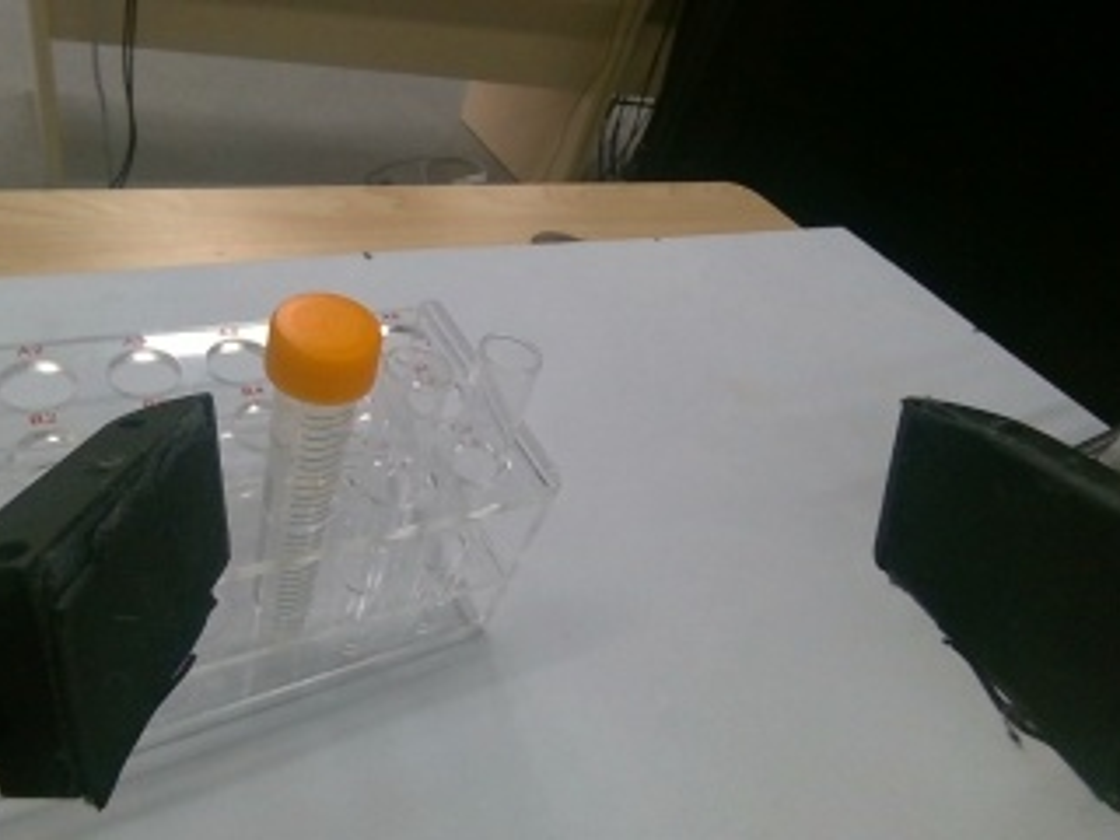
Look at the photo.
How much jaw opening does the orange cap located at <327, 327> require? In m, please. Round it. Format: JSON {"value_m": 0.02}
